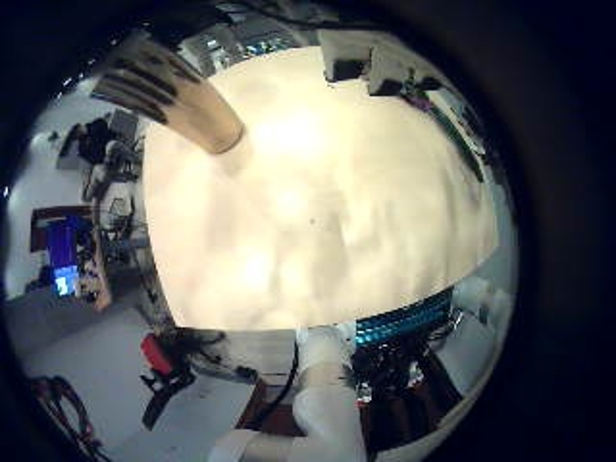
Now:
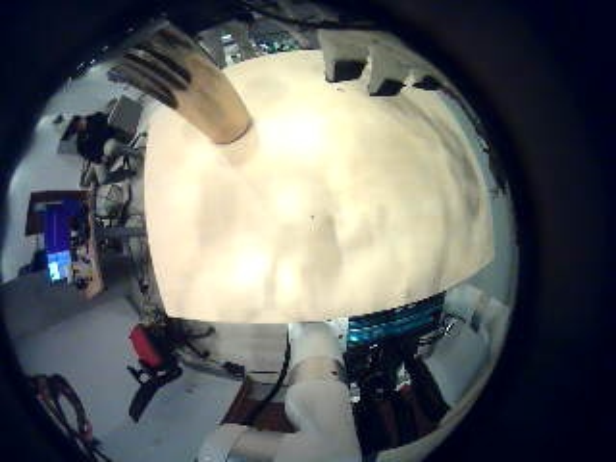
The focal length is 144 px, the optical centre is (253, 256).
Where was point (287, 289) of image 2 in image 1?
[292, 295]
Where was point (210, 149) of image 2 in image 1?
[205, 159]
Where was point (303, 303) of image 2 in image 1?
[308, 307]
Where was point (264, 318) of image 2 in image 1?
[270, 324]
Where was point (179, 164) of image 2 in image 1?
[177, 176]
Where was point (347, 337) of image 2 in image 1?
[356, 339]
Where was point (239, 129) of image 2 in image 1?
[233, 137]
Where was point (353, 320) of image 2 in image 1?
[362, 321]
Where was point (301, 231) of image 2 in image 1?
[302, 236]
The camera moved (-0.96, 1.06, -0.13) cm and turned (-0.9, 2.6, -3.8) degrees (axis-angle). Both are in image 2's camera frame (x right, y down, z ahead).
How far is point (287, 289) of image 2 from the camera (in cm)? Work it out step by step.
Match in image 1: (292, 295)
Lens distortion: small
Corrected for the turn = (292, 295) rotated by (0.9, -2.6, 3.8) degrees = (282, 294)
Disparity in x = 282 − 287 = -5 px, too small to triangulate
Depth ≈ 27.7 cm
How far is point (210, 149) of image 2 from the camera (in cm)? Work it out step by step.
Match in image 1: (205, 159)
Lens distortion: too large to triangulate
Depth ≈ 28.1 cm
